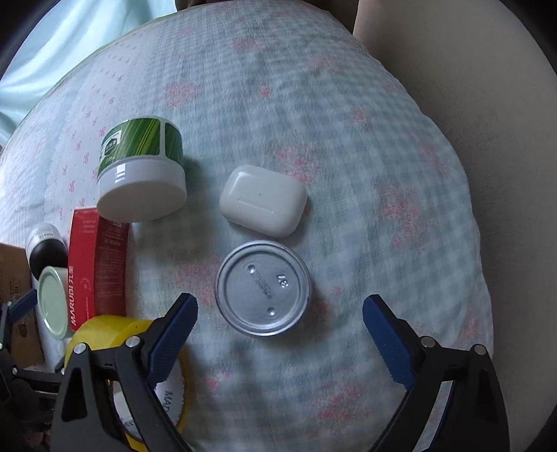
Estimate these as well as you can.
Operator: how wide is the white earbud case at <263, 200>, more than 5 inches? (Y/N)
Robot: N
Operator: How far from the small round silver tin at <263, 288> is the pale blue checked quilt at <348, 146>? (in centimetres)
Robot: Around 13.4 centimetres.
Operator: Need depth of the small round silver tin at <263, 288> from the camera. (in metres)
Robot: Roughly 0.111 metres from the viewpoint.
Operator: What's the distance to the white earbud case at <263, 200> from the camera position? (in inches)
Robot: That's 5.5 inches.
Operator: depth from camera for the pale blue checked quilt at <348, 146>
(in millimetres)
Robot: Approximately 162 millimetres.
